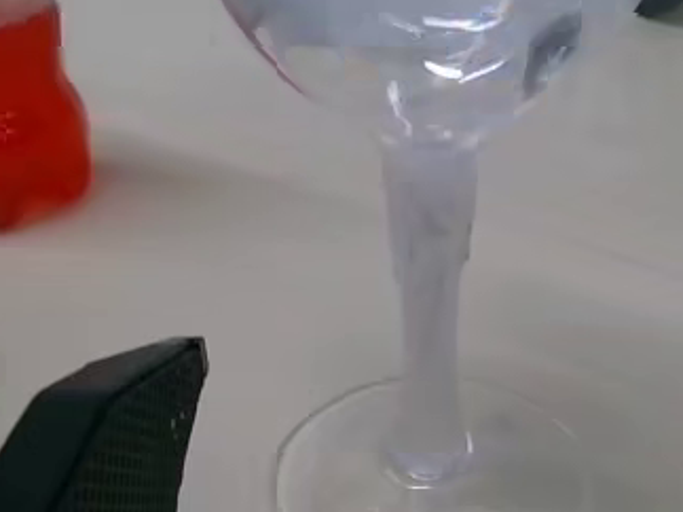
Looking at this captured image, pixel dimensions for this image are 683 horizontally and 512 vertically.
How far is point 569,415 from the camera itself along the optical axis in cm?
21.7

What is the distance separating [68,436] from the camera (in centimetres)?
7.0

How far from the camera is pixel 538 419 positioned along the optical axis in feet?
0.711

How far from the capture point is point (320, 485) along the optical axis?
205mm

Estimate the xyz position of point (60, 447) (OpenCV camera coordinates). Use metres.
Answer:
(-0.023, 0.015, 0.069)

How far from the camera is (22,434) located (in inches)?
2.83

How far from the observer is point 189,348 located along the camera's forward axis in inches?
3.91

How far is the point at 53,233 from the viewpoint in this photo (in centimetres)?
33.3

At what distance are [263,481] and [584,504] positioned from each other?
79mm

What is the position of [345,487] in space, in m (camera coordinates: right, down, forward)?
(0.001, 0.057, 0.205)

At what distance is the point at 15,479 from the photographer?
0.066m

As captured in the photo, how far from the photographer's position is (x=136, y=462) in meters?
0.078

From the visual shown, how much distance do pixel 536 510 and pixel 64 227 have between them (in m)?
0.221

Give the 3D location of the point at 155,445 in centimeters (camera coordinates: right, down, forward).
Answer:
(-1.8, 1.9, 8.4)
